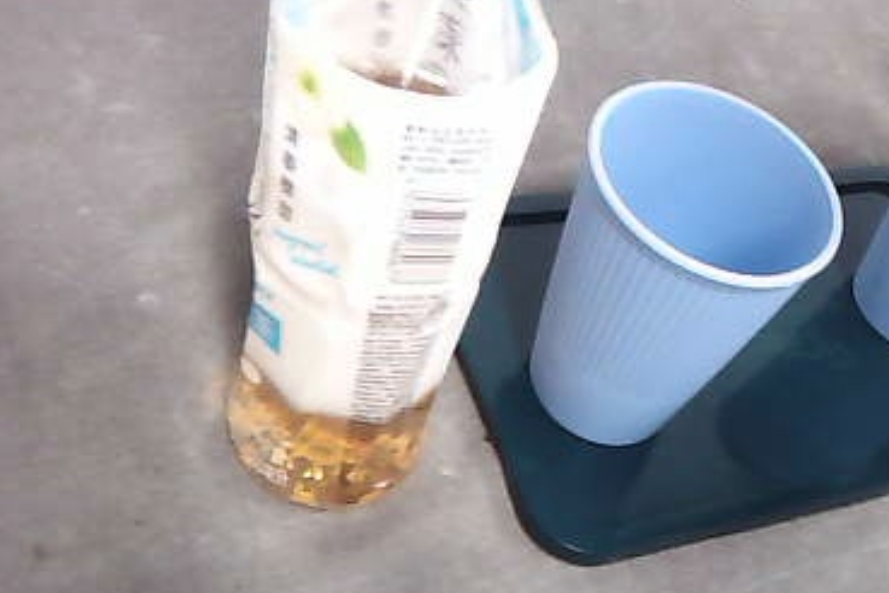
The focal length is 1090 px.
- If a sheet slid horizontally across the camera's lens and covered the bottle located at (410,56) before the blue cup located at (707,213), which side did it come in from, left or right?
- Left
- Looking at a see-through print of this image from behind, is the blue cup to the right or left of the bottle located at (410,56)?
- Left
- If something struck the tray located at (825,418) on its left as seen in the photo, would the tray located at (825,418) move toward the edge or the middle of the frame?
- The edge
- If a function returns true when its first argument is farther from the camera, does `check(the bottle located at (410,56), the blue cup)` return true?
- No
